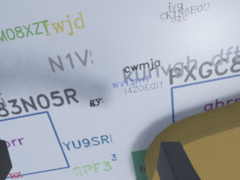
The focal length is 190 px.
1. Please report the distance between the lens and the spot at pixel (29, 117). In centimetres, please. A rough figure will do.
14 cm
2. Do you think the spot at pixel (37, 159) or the spot at pixel (48, 71) is closer to the camera?
the spot at pixel (48, 71)
3. From the camera, how far is the spot at pixel (132, 119) in centimetres? A rough figure will do.
15 cm
4. What's the depth of the spot at pixel (225, 65) in this frame in centimetres? A rough figure will do.
14 cm
5. I want to know how far the spot at pixel (188, 143) is from the camera. In centimetres, please. A rough figure will do.
13 cm
6. please estimate depth for the spot at pixel (137, 1)
In centimetres, please. A rough figure will do.
12 cm
7. Distance of the spot at pixel (48, 71) relative to the spot at pixel (132, 119) in centimetres? A rough figure will do.
7 cm
